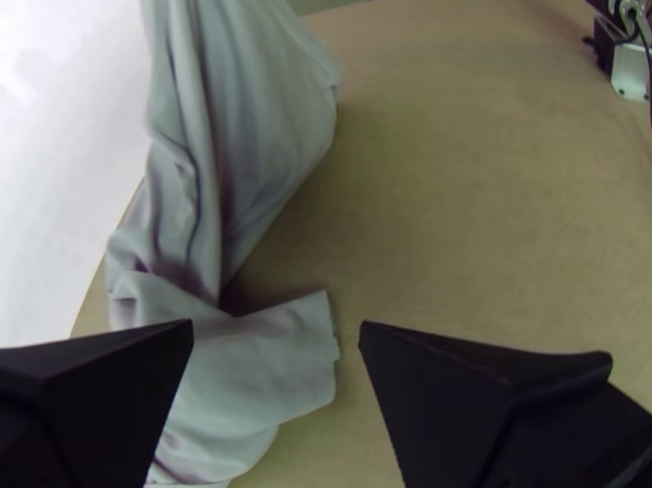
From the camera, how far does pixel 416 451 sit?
7.4cm

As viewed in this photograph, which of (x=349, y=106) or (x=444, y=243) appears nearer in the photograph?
(x=444, y=243)

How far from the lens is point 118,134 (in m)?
0.448

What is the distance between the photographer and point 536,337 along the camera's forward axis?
18.5 cm

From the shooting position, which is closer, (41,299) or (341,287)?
(341,287)

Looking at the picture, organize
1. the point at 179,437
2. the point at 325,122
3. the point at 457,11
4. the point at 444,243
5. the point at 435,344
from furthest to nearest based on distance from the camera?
the point at 457,11
the point at 325,122
the point at 444,243
the point at 179,437
the point at 435,344

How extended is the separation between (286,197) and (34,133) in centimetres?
38.0

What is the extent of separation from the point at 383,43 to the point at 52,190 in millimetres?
518

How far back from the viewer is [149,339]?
7.3 cm

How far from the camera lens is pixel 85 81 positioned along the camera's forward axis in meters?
0.380

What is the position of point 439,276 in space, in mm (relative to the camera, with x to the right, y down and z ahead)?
(83, 23, 233)

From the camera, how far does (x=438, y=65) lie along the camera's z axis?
13.67 inches

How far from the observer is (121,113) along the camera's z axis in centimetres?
45.0

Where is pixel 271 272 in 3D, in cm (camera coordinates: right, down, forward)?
(-4.7, 2.5, 28.9)

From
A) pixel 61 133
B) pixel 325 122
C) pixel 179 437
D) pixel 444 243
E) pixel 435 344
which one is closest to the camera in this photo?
pixel 435 344

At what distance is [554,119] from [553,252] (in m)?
0.145

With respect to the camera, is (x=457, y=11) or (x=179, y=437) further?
(x=457, y=11)

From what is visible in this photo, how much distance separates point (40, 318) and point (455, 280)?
50.0 centimetres

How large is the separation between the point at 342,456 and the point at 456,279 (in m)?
0.144

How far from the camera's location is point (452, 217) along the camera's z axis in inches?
9.90

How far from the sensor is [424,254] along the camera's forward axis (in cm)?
24.6

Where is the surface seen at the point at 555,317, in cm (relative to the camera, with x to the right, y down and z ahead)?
(15.8, 4.9, 18.5)

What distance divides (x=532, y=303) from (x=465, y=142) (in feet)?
0.515
